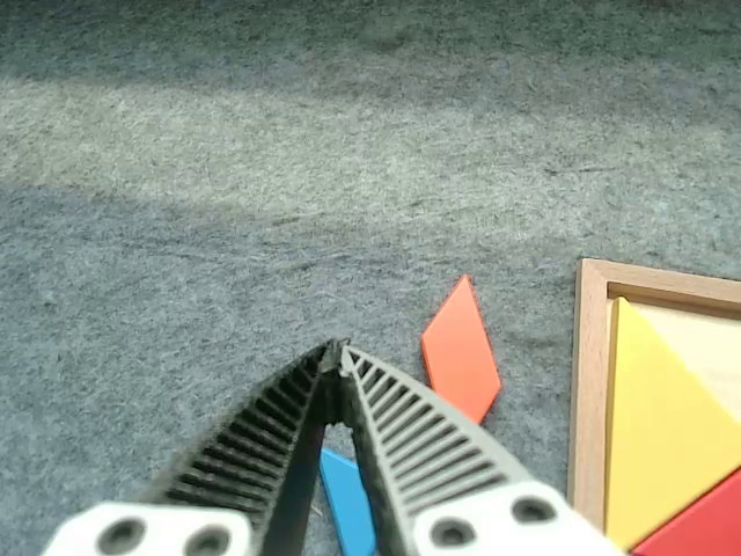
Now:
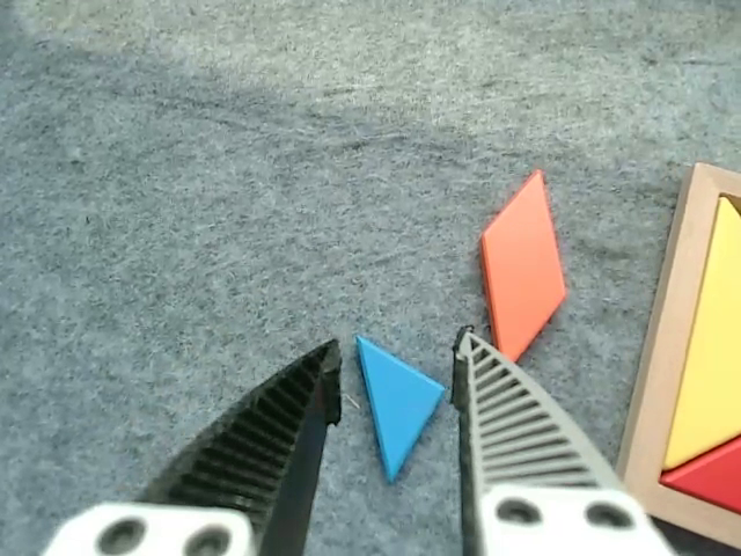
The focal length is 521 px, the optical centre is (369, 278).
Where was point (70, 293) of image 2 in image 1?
[41, 430]
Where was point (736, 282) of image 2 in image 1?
[650, 358]
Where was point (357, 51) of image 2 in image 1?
[300, 184]
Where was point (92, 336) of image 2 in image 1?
[62, 470]
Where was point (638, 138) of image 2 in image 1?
[549, 238]
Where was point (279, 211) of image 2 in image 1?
[238, 332]
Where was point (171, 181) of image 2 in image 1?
[138, 314]
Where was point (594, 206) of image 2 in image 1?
[519, 301]
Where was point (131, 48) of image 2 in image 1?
[100, 197]
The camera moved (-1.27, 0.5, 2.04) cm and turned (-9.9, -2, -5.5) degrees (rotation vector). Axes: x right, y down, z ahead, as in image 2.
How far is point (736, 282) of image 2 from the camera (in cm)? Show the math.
Same point in image 1: (650, 358)
Lens distortion: small
Without the rotation = (650, 358) rotated by (9.9, 2, 5.5) degrees = (664, 296)
Disparity in x = 664 − 736 = -72 px
Pixels from centre = 664 − 369 = 295 px
Depth = (focal length × move right − pixels from centre × move ahead) ÷ disparity = (521 × (-1.27) − 295 × 2.04) ÷ (-72) = (-661.67 − 601.8) ÷ (-72) = -1263.47 ÷ (-72) = 17.5 cm
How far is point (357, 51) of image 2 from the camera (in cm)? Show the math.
Same point in image 1: (300, 184)
Lens distortion: small
Without the rotation = (300, 184) rotated by (9.9, 2, 5.5) degrees = (330, 82)
Disparity in y = 82 − 51 = 31 px
Pixels from centre = 82 − 278 = -196 px
Depth = (focal length × move down − pixels from centre × move ahead) ÷ disparity = (521 × 0.5 − (-196) × 2.04) ÷ 31 = (260.5 − (-399.84)) ÷ 31 = 660.34 ÷ 31 = 21.3 cm
